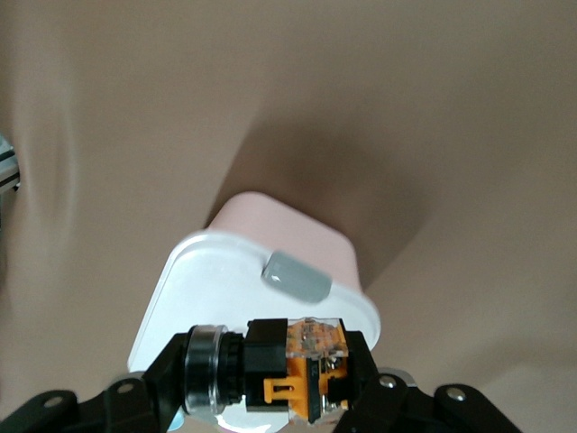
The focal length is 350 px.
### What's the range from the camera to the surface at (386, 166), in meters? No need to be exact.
0.42 meters

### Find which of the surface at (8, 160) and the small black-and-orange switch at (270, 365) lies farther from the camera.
the surface at (8, 160)

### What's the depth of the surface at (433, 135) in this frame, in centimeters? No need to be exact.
40 centimeters

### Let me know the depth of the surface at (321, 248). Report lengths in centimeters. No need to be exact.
41 centimeters

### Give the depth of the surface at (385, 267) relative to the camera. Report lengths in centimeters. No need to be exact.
51 centimeters

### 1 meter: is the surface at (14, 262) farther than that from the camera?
no

